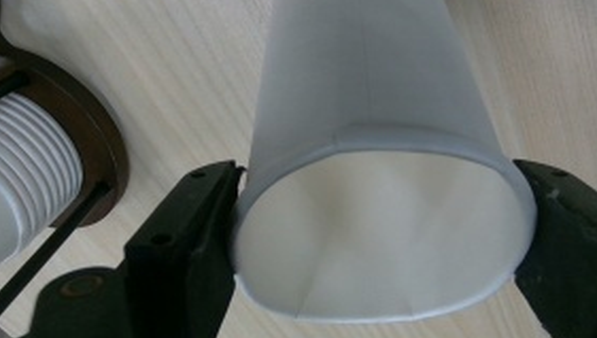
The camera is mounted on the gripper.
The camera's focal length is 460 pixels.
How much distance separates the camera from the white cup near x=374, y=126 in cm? 6.5 centimetres, roughly.
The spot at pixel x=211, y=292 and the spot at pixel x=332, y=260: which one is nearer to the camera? The spot at pixel x=211, y=292 is nearer the lens.
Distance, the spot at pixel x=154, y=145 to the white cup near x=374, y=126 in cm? It's about 19.5 centimetres.
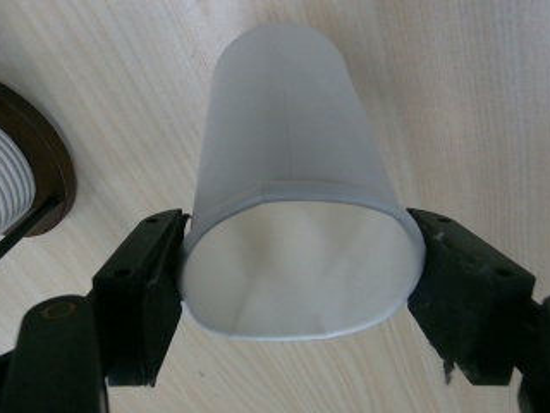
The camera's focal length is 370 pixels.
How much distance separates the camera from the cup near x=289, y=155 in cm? 7.2 centimetres, roughly.
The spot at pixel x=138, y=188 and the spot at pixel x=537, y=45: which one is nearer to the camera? The spot at pixel x=537, y=45 is nearer the lens.
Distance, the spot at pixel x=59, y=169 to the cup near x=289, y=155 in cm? It's about 18.7 centimetres.
